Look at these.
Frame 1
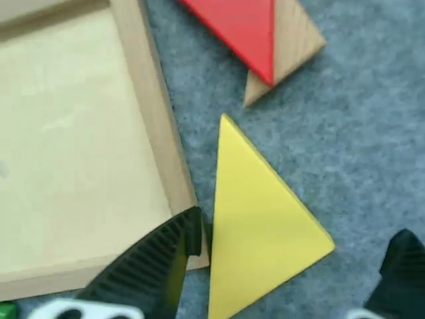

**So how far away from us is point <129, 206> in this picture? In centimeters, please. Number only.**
12.9

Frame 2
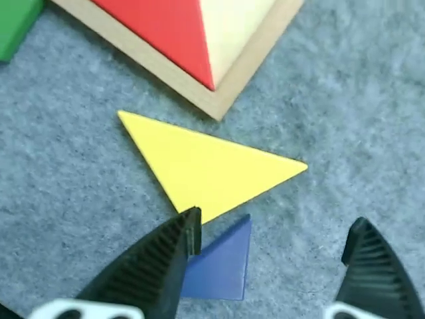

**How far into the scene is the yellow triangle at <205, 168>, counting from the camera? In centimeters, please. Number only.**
14.5

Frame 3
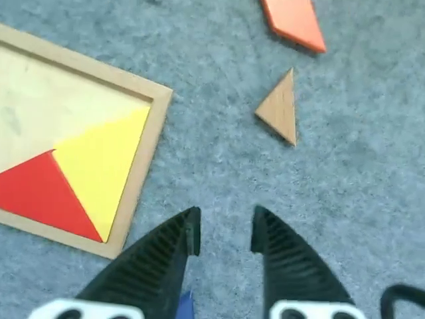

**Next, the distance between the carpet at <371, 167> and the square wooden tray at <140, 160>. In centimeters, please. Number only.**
15.1

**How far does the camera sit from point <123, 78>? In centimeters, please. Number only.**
17.9

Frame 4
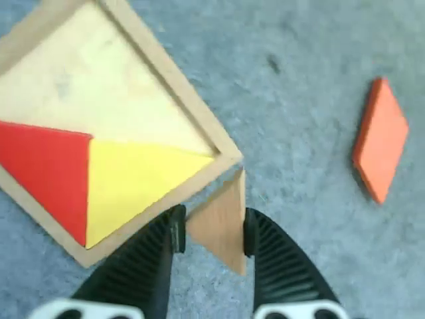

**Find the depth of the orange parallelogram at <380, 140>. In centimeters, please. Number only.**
17.7

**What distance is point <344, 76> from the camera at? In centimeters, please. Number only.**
17.5

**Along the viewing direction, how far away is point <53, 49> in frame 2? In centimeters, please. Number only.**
14.3

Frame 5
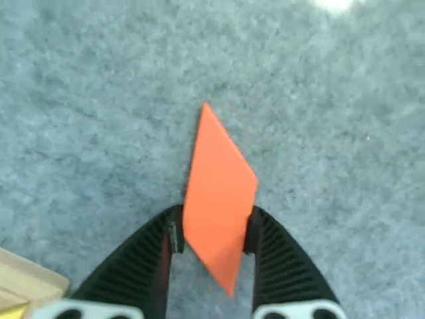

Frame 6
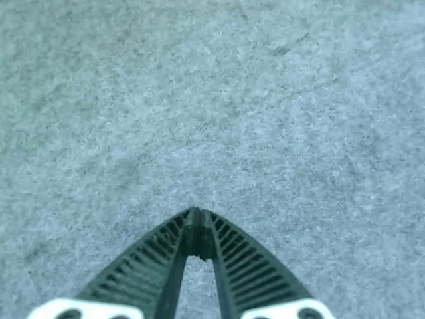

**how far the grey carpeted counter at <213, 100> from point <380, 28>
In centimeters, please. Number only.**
13.5

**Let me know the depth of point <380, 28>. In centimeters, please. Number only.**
22.0

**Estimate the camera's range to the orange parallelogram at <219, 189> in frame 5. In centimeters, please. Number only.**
11.4

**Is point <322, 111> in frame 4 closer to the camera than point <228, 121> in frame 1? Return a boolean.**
False

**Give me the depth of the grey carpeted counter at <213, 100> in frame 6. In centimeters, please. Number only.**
21.1

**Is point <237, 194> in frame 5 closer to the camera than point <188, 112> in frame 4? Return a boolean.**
True

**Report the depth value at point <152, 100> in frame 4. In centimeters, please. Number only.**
16.7

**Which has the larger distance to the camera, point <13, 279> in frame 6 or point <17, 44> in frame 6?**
point <17, 44> in frame 6

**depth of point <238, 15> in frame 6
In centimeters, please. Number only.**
22.9

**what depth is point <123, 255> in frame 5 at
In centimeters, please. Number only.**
9.2

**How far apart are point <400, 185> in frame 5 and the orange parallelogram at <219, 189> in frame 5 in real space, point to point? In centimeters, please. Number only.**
7.7

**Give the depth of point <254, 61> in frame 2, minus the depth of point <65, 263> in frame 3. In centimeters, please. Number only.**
-7.3

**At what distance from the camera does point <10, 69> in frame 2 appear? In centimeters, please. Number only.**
14.3

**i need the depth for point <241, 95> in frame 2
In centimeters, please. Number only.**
14.8

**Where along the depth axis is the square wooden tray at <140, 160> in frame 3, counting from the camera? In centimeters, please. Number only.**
18.8

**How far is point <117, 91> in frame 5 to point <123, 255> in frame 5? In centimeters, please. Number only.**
5.9

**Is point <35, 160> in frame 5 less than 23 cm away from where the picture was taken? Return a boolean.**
True

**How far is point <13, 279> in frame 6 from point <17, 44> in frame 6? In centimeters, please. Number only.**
17.2

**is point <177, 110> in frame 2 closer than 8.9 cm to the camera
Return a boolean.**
False

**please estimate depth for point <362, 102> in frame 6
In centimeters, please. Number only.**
20.5

